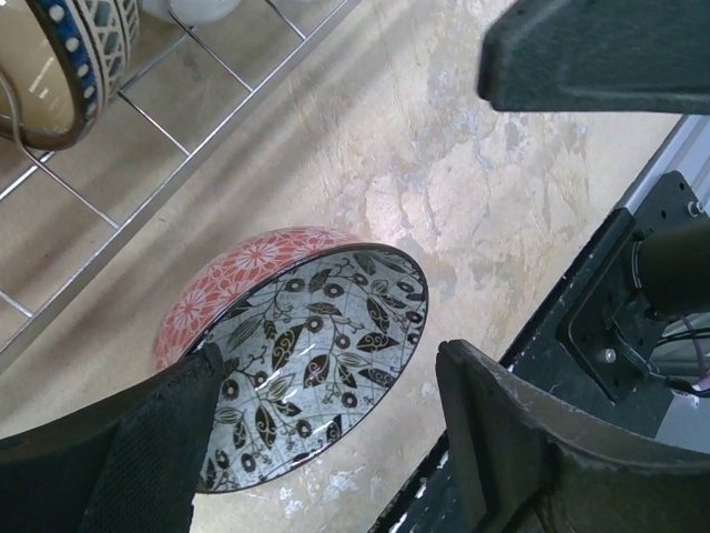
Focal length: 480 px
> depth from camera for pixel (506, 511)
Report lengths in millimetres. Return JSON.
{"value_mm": 98}
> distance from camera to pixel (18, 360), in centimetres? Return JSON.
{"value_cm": 18.6}
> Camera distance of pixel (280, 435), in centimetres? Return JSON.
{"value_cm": 20.3}
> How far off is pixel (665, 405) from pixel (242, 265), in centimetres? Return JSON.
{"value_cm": 33.7}
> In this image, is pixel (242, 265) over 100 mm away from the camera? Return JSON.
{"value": true}
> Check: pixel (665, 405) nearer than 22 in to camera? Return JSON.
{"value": true}
